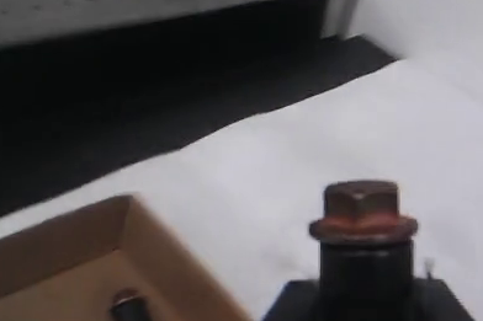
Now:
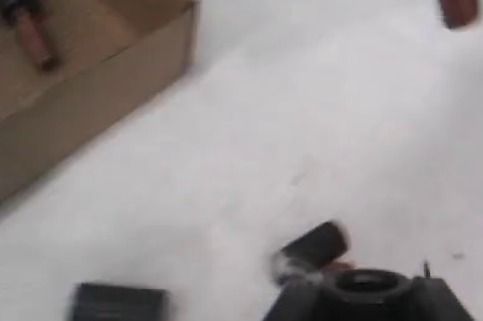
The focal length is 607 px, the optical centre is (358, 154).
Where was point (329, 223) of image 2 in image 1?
out of view
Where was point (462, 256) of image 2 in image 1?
out of view
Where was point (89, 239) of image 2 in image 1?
out of view
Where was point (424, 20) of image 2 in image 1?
out of view
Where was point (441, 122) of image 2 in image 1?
out of view
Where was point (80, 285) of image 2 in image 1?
out of view
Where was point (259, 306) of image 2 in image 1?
out of view
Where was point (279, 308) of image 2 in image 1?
on the gripper
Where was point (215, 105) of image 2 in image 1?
out of view
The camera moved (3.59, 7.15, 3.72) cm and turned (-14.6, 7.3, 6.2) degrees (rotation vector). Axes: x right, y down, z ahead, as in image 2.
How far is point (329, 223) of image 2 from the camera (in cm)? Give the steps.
In image 1: out of view, so can't triangulate
Depth by eye ~ 34.0 cm
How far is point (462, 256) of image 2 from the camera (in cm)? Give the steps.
In image 1: out of view, so can't triangulate
Depth by eye ~ 36.4 cm
